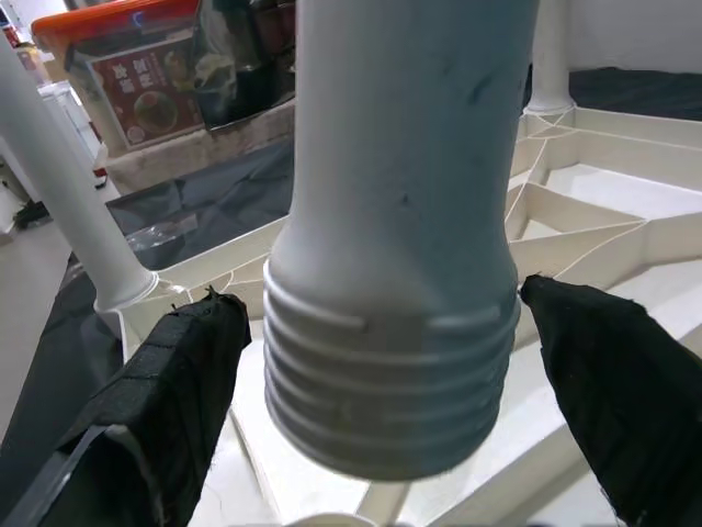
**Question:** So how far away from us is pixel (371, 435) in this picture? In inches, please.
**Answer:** Around 3.2 in

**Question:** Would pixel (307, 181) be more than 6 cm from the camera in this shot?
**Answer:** Yes

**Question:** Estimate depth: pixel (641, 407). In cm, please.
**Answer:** Around 6.7 cm

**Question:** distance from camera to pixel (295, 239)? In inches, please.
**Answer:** Around 3.2 in

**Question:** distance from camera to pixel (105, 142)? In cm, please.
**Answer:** Around 97.8 cm

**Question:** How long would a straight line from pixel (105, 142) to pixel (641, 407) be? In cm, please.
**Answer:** Around 113.0 cm

